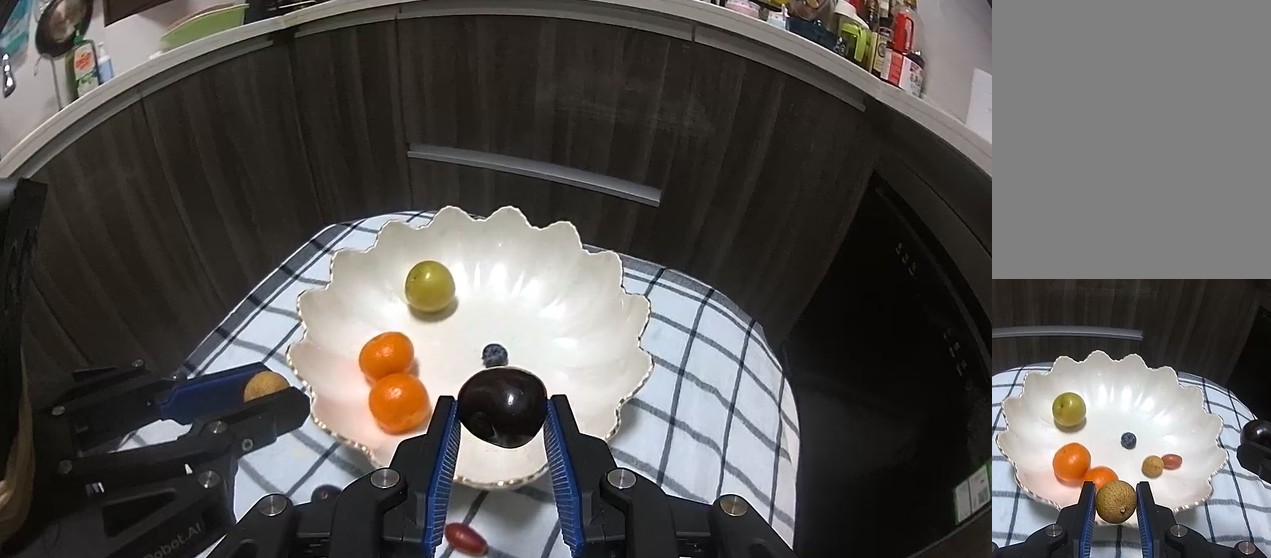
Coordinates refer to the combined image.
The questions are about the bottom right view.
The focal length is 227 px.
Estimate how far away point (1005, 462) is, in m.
0.274
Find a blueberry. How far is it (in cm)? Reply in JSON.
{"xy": [1128, 440], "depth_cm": 30.5}
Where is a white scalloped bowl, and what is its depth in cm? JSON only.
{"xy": [1195, 416], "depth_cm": 31.7}
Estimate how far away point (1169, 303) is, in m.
0.650
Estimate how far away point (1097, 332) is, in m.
0.714
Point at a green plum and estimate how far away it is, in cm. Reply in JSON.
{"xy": [1069, 409], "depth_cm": 29.5}
